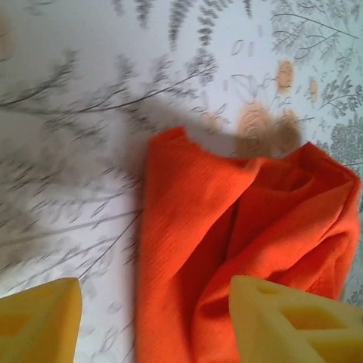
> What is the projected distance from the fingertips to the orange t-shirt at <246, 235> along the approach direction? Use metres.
0.058 m.
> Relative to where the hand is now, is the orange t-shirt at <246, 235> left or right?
Right.
